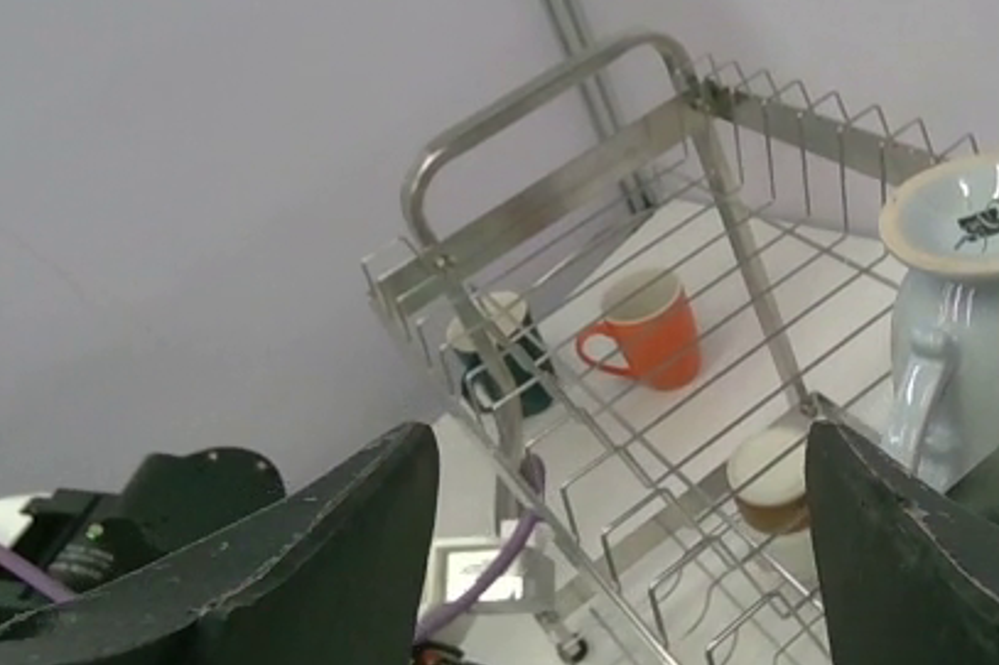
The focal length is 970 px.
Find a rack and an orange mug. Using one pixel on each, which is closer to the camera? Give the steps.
Rack: at (551, 202), depth ≈ 57.7 cm
Orange mug: at (649, 334), depth ≈ 89.3 cm
Comparison: 57.7 < 89.3
Closer: rack
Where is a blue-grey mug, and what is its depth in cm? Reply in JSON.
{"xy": [987, 310], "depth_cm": 29.7}
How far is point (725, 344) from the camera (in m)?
0.97
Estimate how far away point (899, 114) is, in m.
0.90
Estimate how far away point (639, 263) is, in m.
1.13
